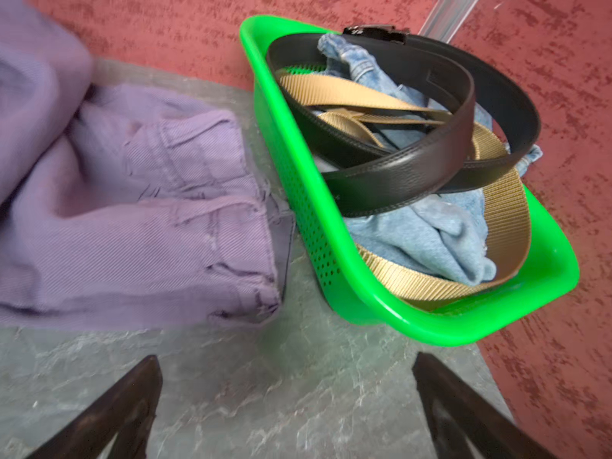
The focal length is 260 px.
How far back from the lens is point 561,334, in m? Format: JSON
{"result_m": 0.269}
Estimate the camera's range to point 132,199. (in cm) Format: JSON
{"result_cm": 19.5}
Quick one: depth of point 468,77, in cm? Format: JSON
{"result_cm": 22.2}
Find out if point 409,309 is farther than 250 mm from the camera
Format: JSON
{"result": false}
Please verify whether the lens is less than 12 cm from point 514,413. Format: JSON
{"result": false}
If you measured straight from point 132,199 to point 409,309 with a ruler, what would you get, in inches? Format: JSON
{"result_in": 8.4}
